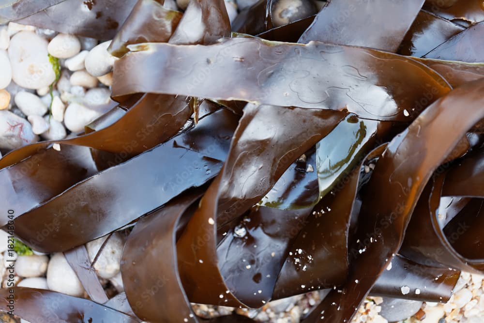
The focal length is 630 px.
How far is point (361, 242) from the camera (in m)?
0.47
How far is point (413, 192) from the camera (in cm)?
43.1
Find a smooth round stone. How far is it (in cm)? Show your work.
Position in the image: (30, 61)
Opposite edges: (20, 31), (39, 88)
Apparent span = √((39 - 20)² + (88 - 31)²) = 60 px
Physical span ≈ 4.7 cm
Distance = focal length · physical span / apparent span = 630 · 4.7 / 60 = 49.4 cm
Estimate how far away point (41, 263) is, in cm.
49.2
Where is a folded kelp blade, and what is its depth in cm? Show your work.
Position in the image: (281, 74)
Opposite edges: (114, 65), (448, 86)
Apparent span = √((448 - 114)² + (86 - 65)²) = 335 px
Physical span ≈ 23.0 cm
Distance = focal length · physical span / apparent span = 630 · 23.0 / 335 = 43.3 cm
